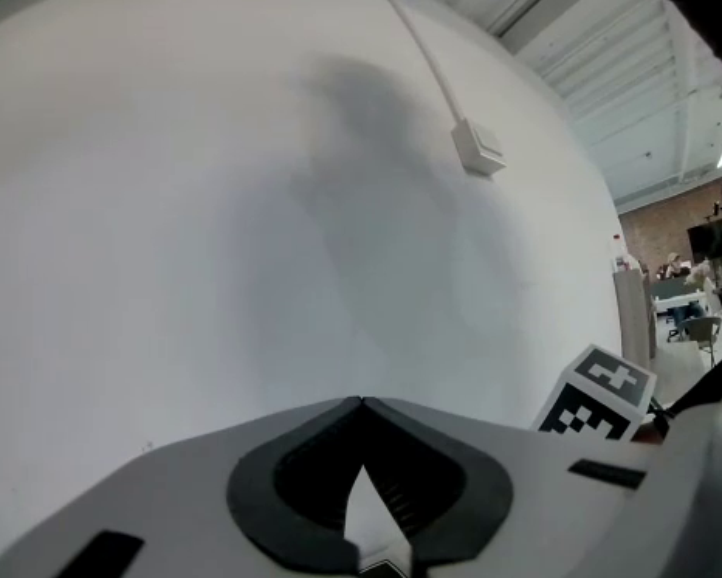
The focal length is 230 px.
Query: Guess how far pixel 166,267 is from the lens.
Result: 180 mm.
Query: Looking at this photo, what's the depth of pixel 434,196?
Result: 313 mm.
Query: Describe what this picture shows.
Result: A gripper faces a blank white wall with a soft shadow on it, with a black-and-white patterned cube to the right and a room with furniture in the background.
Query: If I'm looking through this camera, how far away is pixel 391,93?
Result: 321 mm.
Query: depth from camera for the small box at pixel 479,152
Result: 320 mm.
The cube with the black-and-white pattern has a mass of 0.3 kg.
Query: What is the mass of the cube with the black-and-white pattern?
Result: The patterned cube has a mass of 0.3 kg.
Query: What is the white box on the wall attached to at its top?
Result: A thin white conduit
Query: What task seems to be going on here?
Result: No clear task; the gripper is facing a wall
